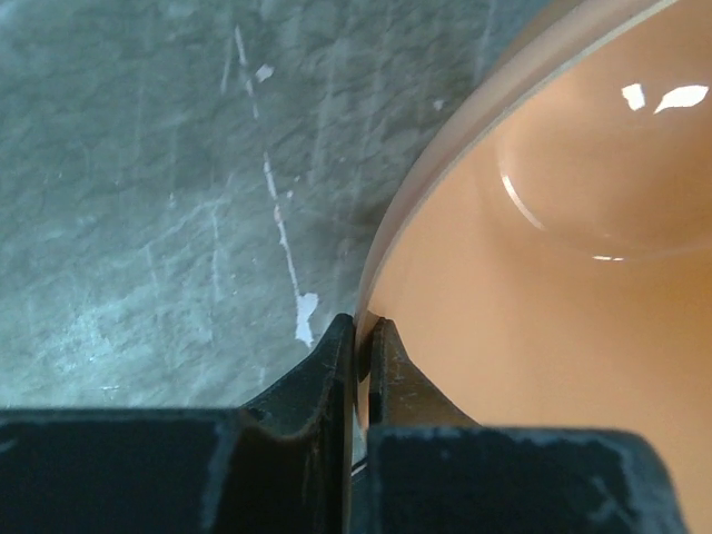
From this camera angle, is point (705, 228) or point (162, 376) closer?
point (705, 228)

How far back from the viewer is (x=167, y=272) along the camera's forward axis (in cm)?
23.7

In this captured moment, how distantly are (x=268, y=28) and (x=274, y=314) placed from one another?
0.480ft

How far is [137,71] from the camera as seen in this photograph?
0.209 m

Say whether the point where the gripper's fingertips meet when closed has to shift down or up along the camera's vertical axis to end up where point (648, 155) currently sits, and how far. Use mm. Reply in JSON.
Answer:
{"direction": "up", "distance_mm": 61}

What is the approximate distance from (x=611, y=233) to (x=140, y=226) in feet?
0.680

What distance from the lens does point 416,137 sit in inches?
11.53

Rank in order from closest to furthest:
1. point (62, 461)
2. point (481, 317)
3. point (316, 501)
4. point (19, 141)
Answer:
point (62, 461), point (316, 501), point (481, 317), point (19, 141)

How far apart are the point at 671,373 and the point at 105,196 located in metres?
0.243

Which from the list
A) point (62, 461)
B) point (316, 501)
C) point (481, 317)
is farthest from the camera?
point (481, 317)

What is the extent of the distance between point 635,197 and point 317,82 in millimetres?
163

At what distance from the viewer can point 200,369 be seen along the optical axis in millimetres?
258

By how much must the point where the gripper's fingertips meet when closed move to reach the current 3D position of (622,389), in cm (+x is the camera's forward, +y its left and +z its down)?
(2.5, -9.7, 2.8)

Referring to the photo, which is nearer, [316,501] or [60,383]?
[316,501]

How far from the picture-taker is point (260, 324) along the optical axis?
26.9 cm

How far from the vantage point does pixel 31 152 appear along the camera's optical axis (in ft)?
0.649

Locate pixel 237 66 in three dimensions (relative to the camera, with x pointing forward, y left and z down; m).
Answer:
(0.230, 0.055, -0.094)

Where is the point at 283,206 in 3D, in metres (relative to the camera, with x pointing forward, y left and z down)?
(0.259, 0.038, -0.032)

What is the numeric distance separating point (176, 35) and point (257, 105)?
0.147 feet

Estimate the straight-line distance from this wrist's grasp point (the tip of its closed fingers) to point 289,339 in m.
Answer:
0.141

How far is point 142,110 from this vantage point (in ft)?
0.703

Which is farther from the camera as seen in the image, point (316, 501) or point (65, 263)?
point (65, 263)

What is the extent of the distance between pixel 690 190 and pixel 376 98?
0.165 meters

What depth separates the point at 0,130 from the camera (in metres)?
0.191

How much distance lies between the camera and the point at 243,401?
0.903ft

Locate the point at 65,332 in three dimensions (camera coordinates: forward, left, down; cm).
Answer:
(22.0, 12.8, 2.9)

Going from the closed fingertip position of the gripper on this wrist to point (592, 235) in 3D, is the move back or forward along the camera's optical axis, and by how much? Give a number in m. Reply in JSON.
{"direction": "forward", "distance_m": 0.046}
